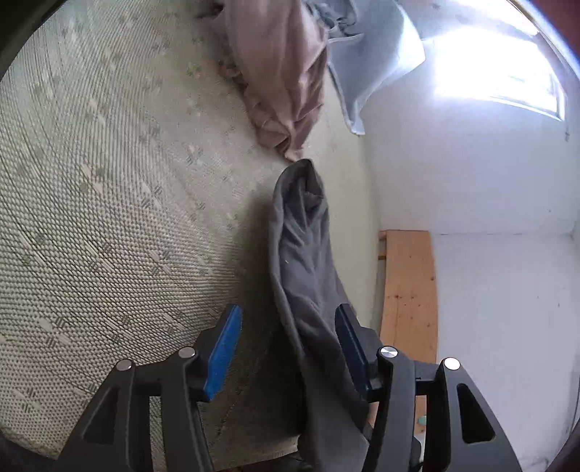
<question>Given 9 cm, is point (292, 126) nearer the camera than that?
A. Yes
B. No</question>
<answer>B</answer>
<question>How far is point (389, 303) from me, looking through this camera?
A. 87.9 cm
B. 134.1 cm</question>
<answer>B</answer>
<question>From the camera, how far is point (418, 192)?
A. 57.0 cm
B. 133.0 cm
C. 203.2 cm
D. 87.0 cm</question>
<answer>B</answer>
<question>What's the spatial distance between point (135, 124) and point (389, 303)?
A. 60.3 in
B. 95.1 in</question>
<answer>A</answer>
